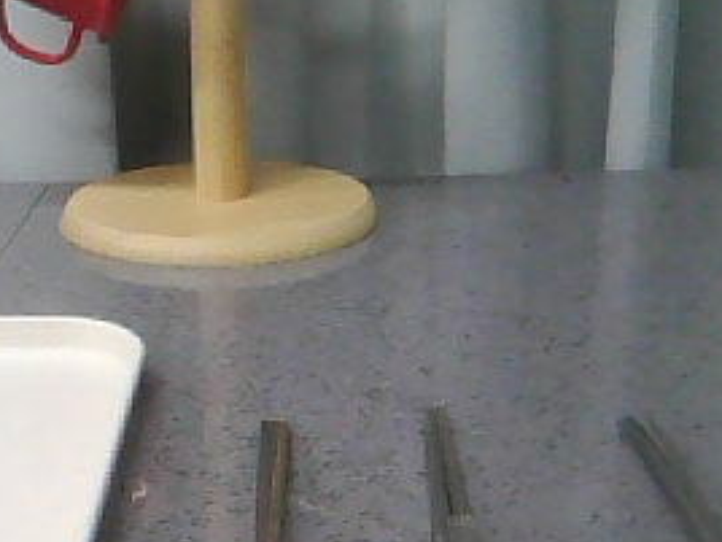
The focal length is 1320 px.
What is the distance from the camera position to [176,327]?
1.619 ft

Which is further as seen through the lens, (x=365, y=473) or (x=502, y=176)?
(x=502, y=176)

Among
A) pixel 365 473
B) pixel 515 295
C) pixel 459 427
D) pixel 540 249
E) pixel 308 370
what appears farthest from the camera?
pixel 540 249

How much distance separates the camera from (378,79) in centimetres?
71.3

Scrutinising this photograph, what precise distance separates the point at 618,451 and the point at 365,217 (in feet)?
0.793

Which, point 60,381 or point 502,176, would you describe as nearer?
point 60,381

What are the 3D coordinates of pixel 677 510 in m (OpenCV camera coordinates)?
(0.082, 0.063, 0.361)

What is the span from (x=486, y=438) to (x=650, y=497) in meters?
0.054

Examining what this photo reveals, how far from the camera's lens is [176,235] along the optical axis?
22.47 inches

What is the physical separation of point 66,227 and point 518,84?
24.8cm

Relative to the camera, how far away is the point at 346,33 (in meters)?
0.705

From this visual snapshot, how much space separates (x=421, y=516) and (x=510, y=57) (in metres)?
0.388

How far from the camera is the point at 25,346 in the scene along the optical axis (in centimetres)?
45.3

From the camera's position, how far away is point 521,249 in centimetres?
59.0

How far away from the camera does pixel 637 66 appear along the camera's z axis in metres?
0.702

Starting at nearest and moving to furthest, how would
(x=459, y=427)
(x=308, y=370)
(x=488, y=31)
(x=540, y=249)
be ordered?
(x=459, y=427)
(x=308, y=370)
(x=540, y=249)
(x=488, y=31)

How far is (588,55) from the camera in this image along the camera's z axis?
712 millimetres

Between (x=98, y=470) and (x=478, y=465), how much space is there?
109 mm

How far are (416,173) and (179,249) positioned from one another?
0.626ft

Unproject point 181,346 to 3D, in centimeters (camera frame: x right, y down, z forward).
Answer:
(-6.4, 2.7, 47.2)

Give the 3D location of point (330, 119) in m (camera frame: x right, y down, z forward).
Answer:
(-0.017, -0.080, 0.717)

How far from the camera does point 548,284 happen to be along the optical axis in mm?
545
